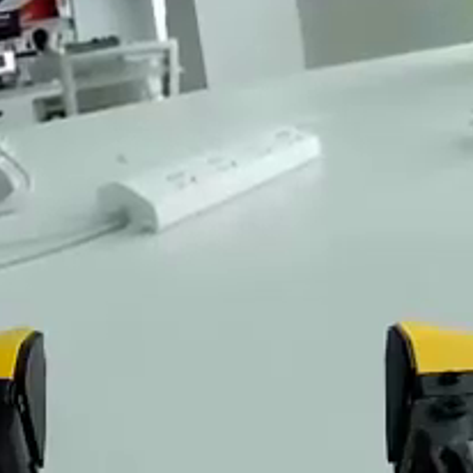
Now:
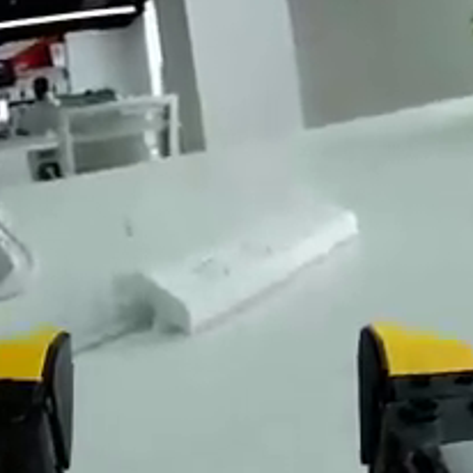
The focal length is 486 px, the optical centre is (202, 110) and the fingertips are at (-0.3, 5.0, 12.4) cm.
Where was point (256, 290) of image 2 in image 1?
[221, 197]
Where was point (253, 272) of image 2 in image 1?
[218, 181]
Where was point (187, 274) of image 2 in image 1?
[158, 182]
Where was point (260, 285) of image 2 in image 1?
[225, 193]
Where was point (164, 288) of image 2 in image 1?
[138, 194]
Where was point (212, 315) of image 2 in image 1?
[179, 217]
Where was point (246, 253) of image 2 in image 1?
[213, 166]
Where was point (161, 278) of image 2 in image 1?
[136, 185]
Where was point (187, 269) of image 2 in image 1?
[159, 178]
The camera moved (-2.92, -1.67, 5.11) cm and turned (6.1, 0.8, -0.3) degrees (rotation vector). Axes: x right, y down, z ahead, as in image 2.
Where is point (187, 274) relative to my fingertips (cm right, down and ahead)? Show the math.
In image 1: (158, 182)
Lens distortion: too large to triangulate
Estimated depth ≈ 31.8 cm
Right of the camera ≈ -1.1 cm
Down from the camera ≈ 11.2 cm
From the fingertips = (right, down, depth) − fingertips = (-1.1, 11.2, 31.8) − (-0.3, 5.0, 12.4) = (-0.8, 6.2, 19.4) cm
Between the fingers? no
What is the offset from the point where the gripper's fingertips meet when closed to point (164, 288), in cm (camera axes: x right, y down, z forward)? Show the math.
In image 1: (138, 194)
Lens distortion: too large to triangulate
Estimated depth ≈ 30.5 cm
Right of the camera ≈ -2.5 cm
Down from the camera ≈ 11.7 cm
From the fingertips = (right, down, depth) − fingertips = (-2.5, 11.7, 30.5) − (-0.3, 5.0, 12.4) = (-2.2, 6.7, 18.1) cm
Between the fingers? no
